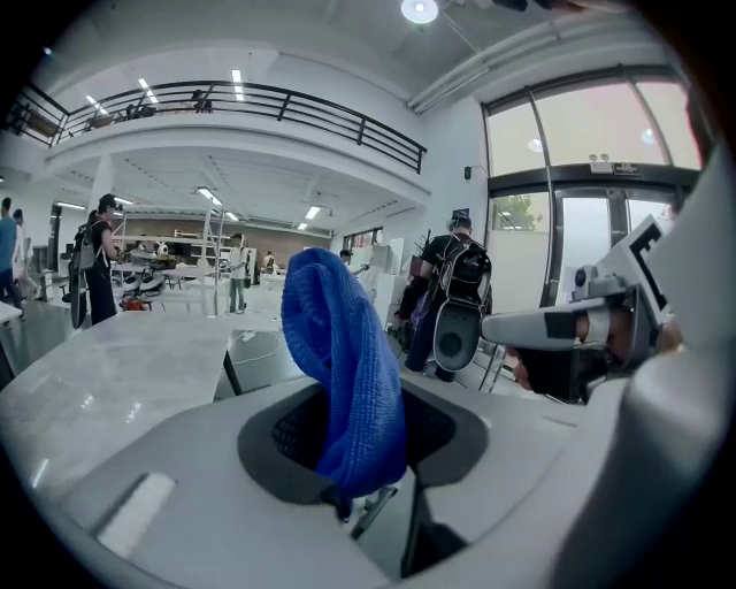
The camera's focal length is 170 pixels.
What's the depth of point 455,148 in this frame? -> Approximately 225.6 cm.
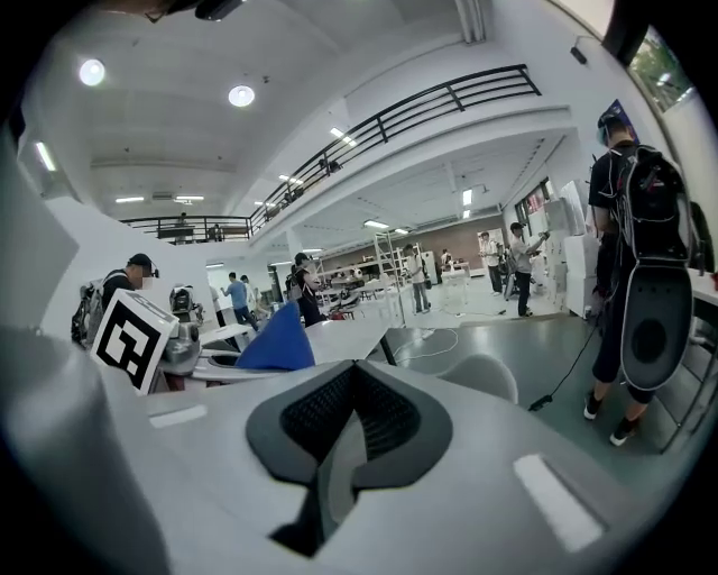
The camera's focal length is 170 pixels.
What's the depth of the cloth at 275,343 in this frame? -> Approximately 17.0 cm.
